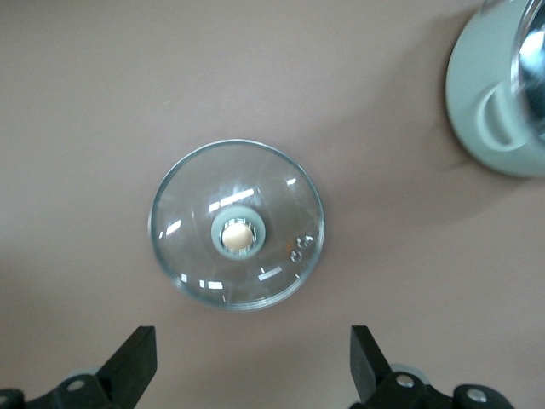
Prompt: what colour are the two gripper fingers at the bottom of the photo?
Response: they're black.

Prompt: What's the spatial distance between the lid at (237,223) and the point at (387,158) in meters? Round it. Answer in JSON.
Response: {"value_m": 0.23}

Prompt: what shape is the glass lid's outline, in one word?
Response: round

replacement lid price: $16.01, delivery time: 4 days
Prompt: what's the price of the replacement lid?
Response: it's $16.01

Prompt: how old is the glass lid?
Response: can't tell from the photo

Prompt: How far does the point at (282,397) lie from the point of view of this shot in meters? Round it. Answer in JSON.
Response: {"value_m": 0.50}

